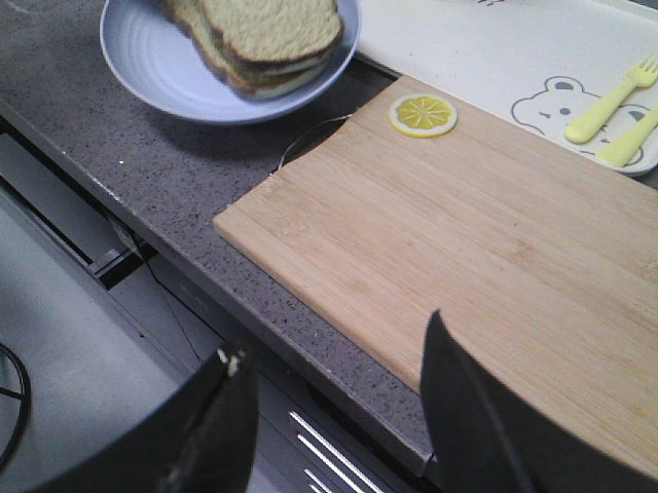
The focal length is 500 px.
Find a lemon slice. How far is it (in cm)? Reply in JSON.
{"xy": [422, 115], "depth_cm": 43.6}
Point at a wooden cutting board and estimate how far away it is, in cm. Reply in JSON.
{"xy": [485, 223], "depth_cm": 36.4}
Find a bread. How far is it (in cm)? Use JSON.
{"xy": [250, 82], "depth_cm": 43.1}
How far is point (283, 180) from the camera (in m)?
0.398
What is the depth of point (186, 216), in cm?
39.9
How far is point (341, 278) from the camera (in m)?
0.339
